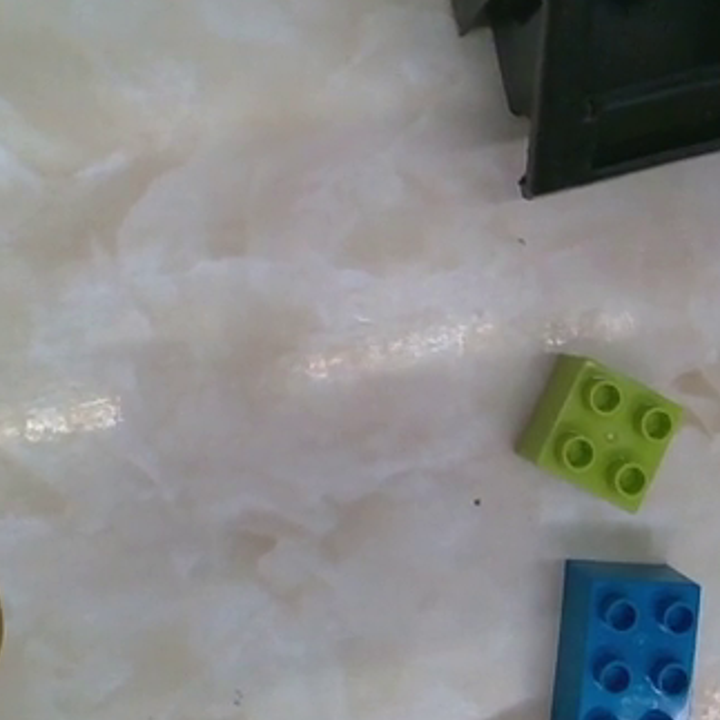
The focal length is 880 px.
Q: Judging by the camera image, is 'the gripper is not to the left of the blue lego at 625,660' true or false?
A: false
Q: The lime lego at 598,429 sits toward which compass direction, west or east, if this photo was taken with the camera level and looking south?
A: west
